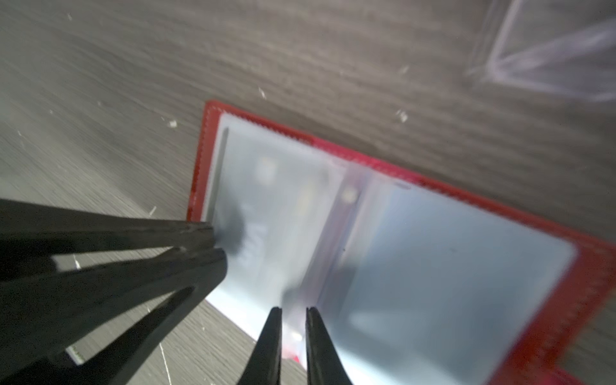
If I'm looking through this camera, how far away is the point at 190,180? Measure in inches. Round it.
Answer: 5 in
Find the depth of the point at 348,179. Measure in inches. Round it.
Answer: 4 in
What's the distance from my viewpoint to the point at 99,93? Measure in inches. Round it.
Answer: 6 in
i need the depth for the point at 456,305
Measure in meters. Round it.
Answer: 0.08 m
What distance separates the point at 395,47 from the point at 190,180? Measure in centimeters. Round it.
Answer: 12 cm
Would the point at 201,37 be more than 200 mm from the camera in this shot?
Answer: nope
